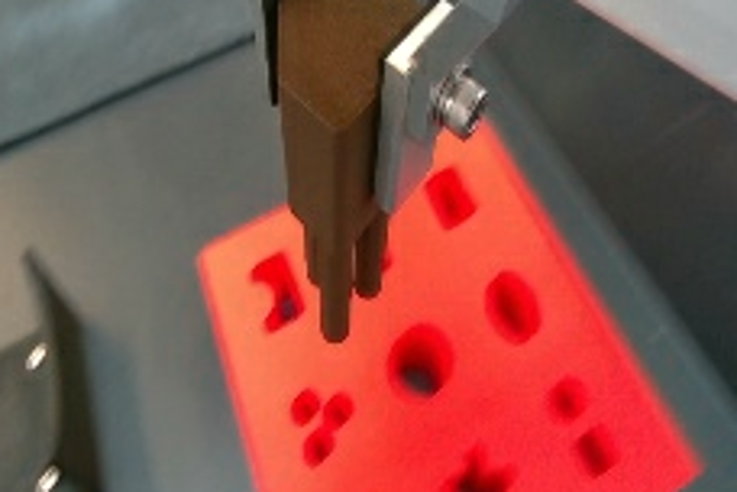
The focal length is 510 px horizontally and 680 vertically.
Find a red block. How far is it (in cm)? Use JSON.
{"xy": [483, 425], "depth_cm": 29.6}
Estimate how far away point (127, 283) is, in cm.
41.6
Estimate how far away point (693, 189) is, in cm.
32.3
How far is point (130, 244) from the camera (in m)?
0.43
